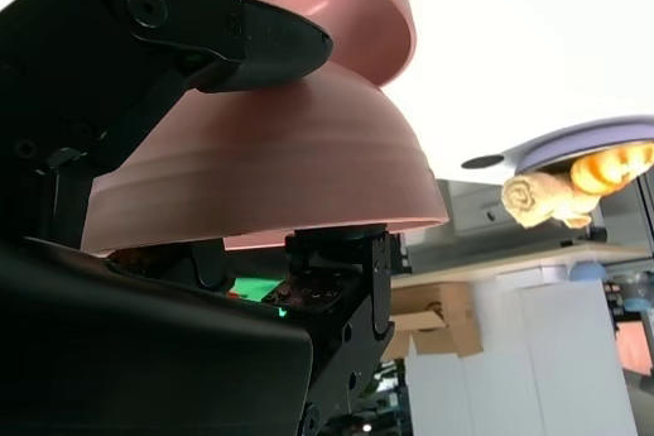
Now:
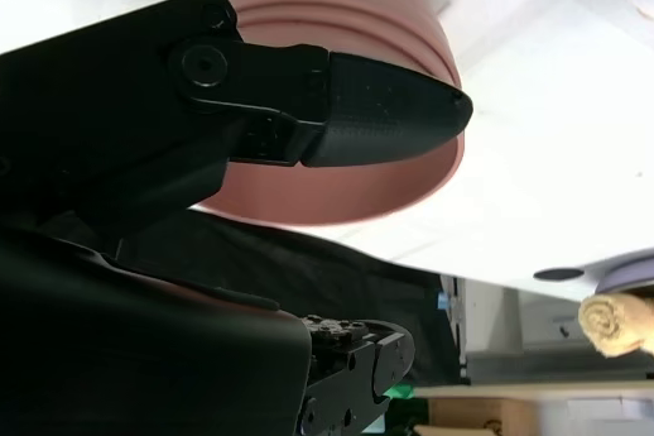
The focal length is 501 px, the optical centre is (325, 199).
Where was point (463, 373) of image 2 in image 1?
[405, 263]
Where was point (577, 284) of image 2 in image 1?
[499, 169]
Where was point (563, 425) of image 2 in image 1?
[494, 297]
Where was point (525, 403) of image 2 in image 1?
[461, 283]
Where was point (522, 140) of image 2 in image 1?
[443, 41]
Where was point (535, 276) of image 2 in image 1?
[463, 166]
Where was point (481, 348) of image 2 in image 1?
[419, 240]
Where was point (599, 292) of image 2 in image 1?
[517, 173]
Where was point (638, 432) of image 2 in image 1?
[555, 293]
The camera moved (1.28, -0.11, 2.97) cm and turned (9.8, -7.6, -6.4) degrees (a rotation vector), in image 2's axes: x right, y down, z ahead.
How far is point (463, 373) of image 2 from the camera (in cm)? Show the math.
Same point in image 1: (405, 263)
Lens distortion: small
With the camera's turn undone = (405, 263) rotated by (-9.8, 7.6, 6.4) degrees = (466, 369)
Disparity in y = 369 - 373 = -4 px, too small to triangulate
Depth ~ 102.6 cm
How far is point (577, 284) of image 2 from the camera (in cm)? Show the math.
Same point in image 1: (499, 169)
Lens distortion: small
With the camera's turn undone = (499, 169) rotated by (-9.8, 7.6, 6.4) degrees = (577, 281)
Disparity in y = 281 - 284 = -3 px, too small to triangulate
Depth ~ 64.6 cm
